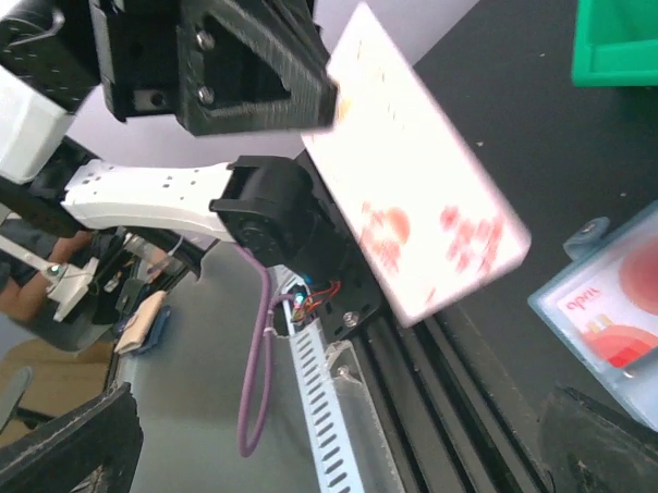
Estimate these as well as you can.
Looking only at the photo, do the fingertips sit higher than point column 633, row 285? No.
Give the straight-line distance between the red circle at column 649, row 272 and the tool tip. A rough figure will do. That's about 24 centimetres.
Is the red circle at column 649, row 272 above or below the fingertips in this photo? The red circle at column 649, row 272 appears above the fingertips in the photo.
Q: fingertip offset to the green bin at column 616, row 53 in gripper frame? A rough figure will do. Should be 20 centimetres right, 7 centimetres up and 27 centimetres forward.
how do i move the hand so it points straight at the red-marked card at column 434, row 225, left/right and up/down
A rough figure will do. Shift 3 centimetres right and 3 centimetres up.
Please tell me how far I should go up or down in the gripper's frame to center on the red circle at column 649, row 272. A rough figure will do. The up/down offset of the red circle at column 649, row 272 from the tool axis, in gripper coordinates, is 4 centimetres down.
